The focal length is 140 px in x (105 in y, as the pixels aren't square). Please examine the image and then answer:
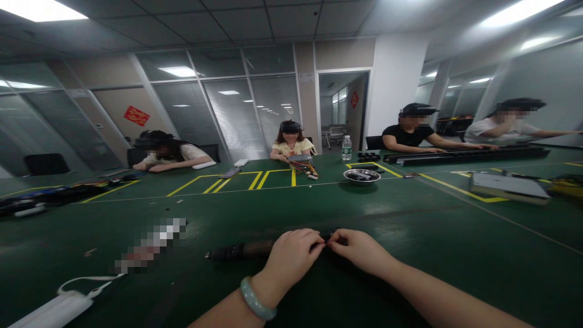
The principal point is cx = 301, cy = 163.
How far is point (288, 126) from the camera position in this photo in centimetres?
124.7

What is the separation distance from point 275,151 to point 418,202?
1152 millimetres

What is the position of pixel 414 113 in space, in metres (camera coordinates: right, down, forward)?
(0.924, -0.537, 1.151)

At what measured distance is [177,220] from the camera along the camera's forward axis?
1.562 ft

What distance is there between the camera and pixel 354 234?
0.30 metres

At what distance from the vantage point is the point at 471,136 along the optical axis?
5.201 ft

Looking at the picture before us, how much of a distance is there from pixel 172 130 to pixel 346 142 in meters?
3.69

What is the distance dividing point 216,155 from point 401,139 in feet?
6.67

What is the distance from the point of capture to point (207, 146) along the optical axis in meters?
1.61

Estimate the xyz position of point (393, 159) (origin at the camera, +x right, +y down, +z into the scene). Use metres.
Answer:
(0.594, -0.029, 0.913)

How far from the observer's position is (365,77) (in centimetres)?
253.8

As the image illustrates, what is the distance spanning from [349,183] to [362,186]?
2.47 inches

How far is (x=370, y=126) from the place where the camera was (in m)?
2.93

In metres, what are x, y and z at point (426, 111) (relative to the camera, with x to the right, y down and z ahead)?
(1.003, -0.555, 1.131)

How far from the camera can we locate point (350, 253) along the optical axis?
27.5 cm

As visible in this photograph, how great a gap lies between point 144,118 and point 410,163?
486.2cm

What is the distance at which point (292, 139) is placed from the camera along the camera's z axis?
1.35 metres
